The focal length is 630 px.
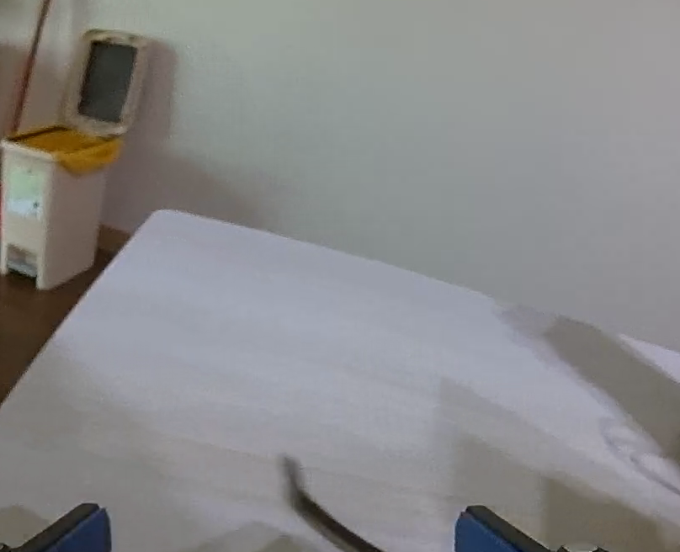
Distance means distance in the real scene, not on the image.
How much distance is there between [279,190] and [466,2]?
693 mm

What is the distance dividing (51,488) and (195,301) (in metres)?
0.16

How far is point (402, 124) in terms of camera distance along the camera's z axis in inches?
61.63

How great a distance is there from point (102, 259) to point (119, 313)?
60.50 inches

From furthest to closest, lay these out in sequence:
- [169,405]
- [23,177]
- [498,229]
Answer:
[498,229] > [23,177] > [169,405]

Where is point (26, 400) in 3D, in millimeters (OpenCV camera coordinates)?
(-120, 45, 218)

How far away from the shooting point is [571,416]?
1.111ft

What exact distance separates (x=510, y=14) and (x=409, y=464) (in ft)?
4.71

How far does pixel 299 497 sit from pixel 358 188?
145.4 centimetres

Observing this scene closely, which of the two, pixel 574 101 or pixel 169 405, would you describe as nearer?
pixel 169 405

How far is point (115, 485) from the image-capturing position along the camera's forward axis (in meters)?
0.19

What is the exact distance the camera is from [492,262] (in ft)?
5.44

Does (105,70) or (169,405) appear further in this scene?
(105,70)

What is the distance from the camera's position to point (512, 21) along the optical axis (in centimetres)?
143.4

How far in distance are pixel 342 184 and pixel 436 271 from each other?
33.9 cm

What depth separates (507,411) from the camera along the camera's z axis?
32.1 cm

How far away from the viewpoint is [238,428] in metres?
0.24

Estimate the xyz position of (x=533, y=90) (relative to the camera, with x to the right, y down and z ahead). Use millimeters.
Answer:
(486, -470, 1486)

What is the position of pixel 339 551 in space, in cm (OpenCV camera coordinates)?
(0.1, 9.1, 19.6)

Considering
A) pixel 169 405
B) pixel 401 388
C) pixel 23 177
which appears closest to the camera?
pixel 169 405

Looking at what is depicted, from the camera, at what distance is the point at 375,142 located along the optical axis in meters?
1.59

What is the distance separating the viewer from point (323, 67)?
153.7 centimetres

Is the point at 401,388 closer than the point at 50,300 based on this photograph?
Yes
